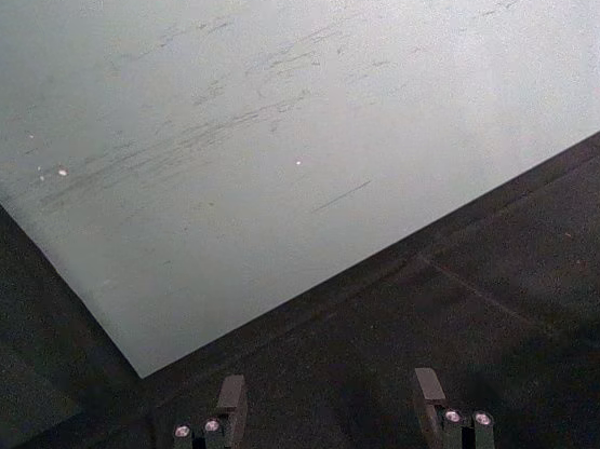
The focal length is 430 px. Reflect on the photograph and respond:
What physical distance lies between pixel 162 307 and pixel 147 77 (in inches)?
14.67

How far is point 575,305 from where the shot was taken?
0.315m

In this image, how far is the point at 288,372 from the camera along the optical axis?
14.08 inches

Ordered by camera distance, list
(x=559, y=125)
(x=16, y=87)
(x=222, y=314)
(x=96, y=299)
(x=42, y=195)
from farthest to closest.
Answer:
(x=559, y=125) → (x=222, y=314) → (x=96, y=299) → (x=42, y=195) → (x=16, y=87)

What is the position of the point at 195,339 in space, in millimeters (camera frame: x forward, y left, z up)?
(770, 188, -206)

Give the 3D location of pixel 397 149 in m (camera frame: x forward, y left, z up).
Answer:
(0.774, -0.178, 0.138)

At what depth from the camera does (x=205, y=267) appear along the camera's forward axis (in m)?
0.733

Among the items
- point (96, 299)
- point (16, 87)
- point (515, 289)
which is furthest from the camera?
point (96, 299)

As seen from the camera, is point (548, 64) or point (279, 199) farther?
point (548, 64)

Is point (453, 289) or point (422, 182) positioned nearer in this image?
point (453, 289)

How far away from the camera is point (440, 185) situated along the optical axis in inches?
32.60

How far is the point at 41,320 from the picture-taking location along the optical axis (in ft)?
1.991

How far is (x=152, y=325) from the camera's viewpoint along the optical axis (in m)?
0.738

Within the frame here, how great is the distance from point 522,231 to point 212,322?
551 mm

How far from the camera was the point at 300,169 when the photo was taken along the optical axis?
72.8 centimetres

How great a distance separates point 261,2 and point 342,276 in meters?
0.439

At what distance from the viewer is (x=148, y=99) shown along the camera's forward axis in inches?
24.57

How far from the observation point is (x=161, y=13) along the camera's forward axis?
59.3 centimetres

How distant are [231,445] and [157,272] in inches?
23.57

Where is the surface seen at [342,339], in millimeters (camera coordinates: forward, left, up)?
(367, -36, -99)

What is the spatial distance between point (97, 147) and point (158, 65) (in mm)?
148

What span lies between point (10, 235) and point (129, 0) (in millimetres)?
358
